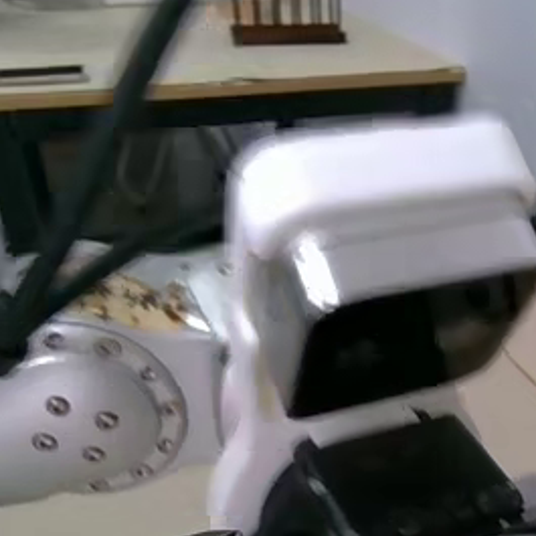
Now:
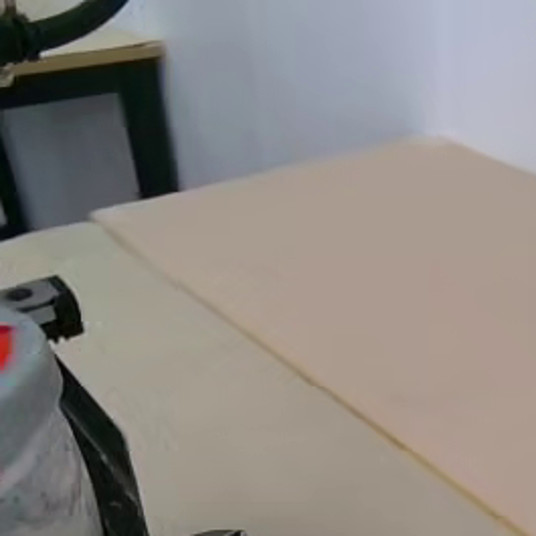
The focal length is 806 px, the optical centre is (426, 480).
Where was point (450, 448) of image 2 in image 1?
out of view
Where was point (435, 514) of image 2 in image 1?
out of view
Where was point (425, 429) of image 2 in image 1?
out of view
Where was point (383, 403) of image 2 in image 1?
out of view
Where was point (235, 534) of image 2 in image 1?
on the gripper
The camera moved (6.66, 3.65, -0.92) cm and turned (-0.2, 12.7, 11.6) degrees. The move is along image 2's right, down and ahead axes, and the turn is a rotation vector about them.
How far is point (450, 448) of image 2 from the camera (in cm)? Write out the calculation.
In image 1: out of view, so can't triangulate
Depth by eye ≈ 43.6 cm
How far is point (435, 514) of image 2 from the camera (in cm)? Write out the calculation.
In image 1: out of view, so can't triangulate
Depth by eye ≈ 39.3 cm
